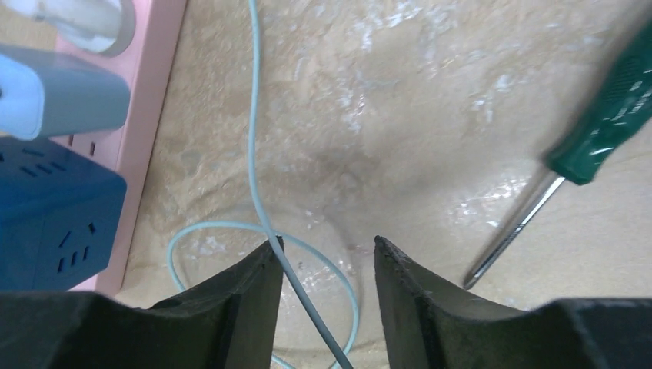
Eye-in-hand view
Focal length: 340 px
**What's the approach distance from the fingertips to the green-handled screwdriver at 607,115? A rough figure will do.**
approximately 3cm

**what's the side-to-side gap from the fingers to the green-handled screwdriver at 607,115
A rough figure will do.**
11cm to the right

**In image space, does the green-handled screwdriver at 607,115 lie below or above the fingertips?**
above

